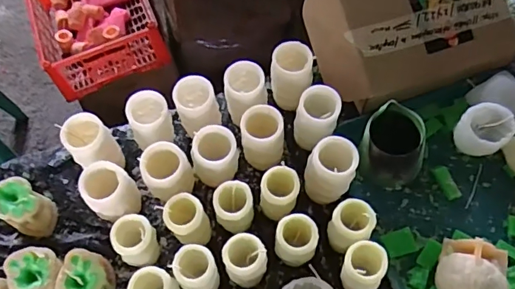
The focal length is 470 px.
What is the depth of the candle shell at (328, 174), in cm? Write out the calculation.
Opposite edges: (330, 135), (330, 203)
Actual size ≈ 9.5 cm
Apparent size = 203 − 135 = 68 px
Depth = focal length × actual size / apparent size = 470 × 9.5 / 68 = 65.7 cm
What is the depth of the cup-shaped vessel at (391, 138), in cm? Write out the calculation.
Opposite edges: (391, 99), (392, 188)
Actual size ≈ 12.5 cm
Apparent size = √((392 − 391)² + (188 − 99)²) = 89 px
Depth = focal length × actual size / apparent size = 470 × 12.5 / 89 = 66.0 cm
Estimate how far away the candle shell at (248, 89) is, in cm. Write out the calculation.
Opposite edges: (239, 60), (239, 125)
Actual size ≈ 9.7 cm
Apparent size = 125 − 60 = 65 px
Depth = focal length × actual size / apparent size = 470 × 9.7 / 65 = 70.1 cm
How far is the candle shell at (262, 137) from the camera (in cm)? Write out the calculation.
Opposite edges: (260, 104), (264, 170)
Actual size ≈ 9.4 cm
Apparent size = √((264 − 260)² + (170 − 104)²) = 66 px
Depth = focal length × actual size / apparent size = 470 × 9.4 / 66 = 66.9 cm
